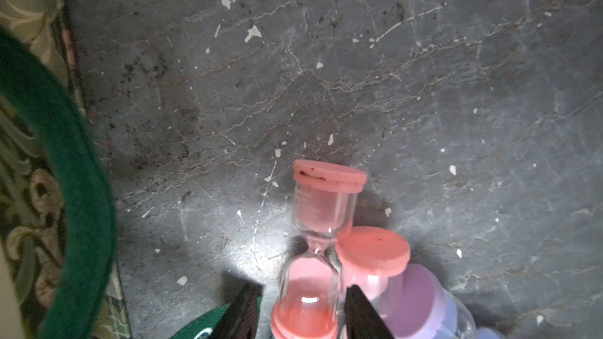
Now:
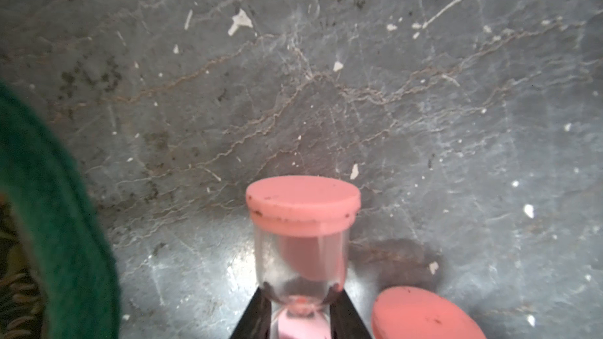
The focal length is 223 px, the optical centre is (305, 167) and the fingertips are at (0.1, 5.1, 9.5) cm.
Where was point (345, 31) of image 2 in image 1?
[324, 41]
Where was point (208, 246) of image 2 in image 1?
[223, 194]
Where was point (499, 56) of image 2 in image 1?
[427, 62]
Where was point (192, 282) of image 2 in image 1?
[210, 222]
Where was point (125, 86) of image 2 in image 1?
[169, 74]
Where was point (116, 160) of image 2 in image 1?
[159, 128]
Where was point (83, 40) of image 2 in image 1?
[142, 42]
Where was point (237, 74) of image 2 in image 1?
[249, 68]
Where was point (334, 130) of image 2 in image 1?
[317, 109]
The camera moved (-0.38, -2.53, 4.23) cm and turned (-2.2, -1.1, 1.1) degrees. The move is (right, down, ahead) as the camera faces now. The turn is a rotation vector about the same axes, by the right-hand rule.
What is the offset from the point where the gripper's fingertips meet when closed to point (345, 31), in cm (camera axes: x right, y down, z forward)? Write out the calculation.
Match in image 1: (324, 41)
Lens distortion: small
With the camera's turn undone = (324, 41) rotated by (2.2, 1.1, -1.1) degrees = (326, 29)
Shift in x = 326 - 345 = -19 px
Pixels from centre = 326 - 305 = 21 px
Depth = (focal length * move right - pixels from centre * move ahead) / shift = (223 * (-0.38) - 21 * 4.23) / (-19) = (-84.74 - 88.83) / (-19) = -173.57 / (-19) = 9.1 cm
Right of the camera: about 1.7 cm
Down from the camera: about -5.2 cm
Offset = (right, down, depth) - fingertips = (1.7, -5.2, 9.1) - (0.1, 5.1, 9.5) = (1.6, -10.3, -0.4) cm
If I closed now, would that point be between the fingertips? no
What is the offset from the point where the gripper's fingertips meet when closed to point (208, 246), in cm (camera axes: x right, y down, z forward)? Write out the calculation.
Match in image 1: (223, 194)
Lens distortion: small
With the camera's turn undone = (223, 194) rotated by (2.2, 1.1, -1.1) degrees = (229, 187)
Shift in y = 187 - 246 = -59 px
Pixels from centre = 187 - 167 = 20 px
Depth = (focal length * move down - pixels from centre * move ahead) / shift = (223 * (-2.53) - 20 * 4.23) / (-59) = (-564.19 - 84.6) / (-59) = -648.79 / (-59) = 11.0 cm
Right of the camera: about -4.8 cm
Down from the camera: about 3.6 cm
Offset = (right, down, depth) - fingertips = (-4.8, 3.6, 11.0) - (0.1, 5.1, 9.5) = (-4.9, -1.5, 1.5) cm
If I closed now, would that point be between the fingertips? no
